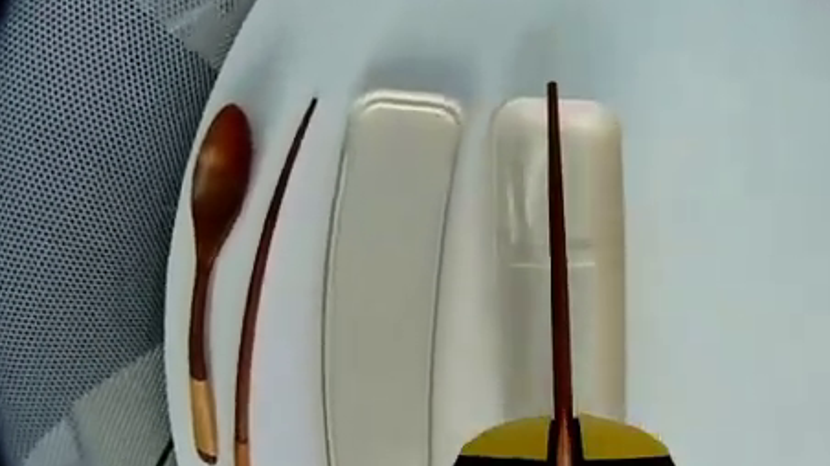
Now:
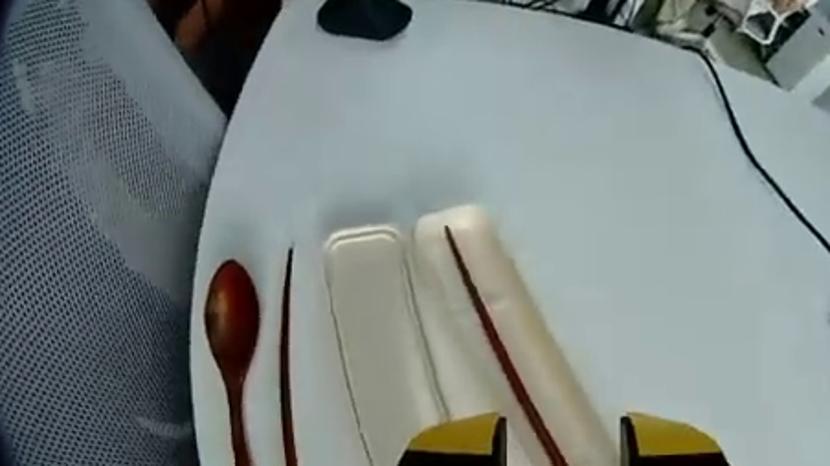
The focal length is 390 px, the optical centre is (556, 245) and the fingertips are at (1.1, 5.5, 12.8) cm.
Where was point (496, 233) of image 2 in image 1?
[620, 156]
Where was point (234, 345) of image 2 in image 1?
[213, 210]
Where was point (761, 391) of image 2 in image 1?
out of view
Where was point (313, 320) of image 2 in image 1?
[310, 200]
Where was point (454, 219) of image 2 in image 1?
[568, 117]
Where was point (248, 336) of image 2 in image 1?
[232, 201]
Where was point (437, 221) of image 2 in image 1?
[540, 113]
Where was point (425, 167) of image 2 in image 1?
[544, 32]
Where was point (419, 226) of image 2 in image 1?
[504, 113]
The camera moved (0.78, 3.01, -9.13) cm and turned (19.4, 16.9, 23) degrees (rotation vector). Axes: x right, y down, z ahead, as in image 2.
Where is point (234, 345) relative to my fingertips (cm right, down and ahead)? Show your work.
Same point in image 1: (213, 210)
Lens distortion: too large to triangulate
Depth by eye ≈ 15.7 cm
Right of the camera ≈ -18.1 cm
Down from the camera ≈ 5.7 cm
From the fingertips = (right, down, depth) - fingertips = (-18.1, 5.7, 15.7) - (1.1, 5.5, 12.8) = (-19.2, 0.2, 2.9) cm
Between the fingers? no
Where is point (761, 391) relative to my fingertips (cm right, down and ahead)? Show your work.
Same point in image 1: out of view, so can't triangulate
Depth by eye ≈ 28.7 cm
Right of the camera ≈ 17.7 cm
Down from the camera ≈ 12.7 cm
From the fingertips = (right, down, depth) - fingertips = (17.7, 12.7, 28.7) - (1.1, 5.5, 12.8) = (16.6, 7.2, 15.9) cm
Between the fingers? no
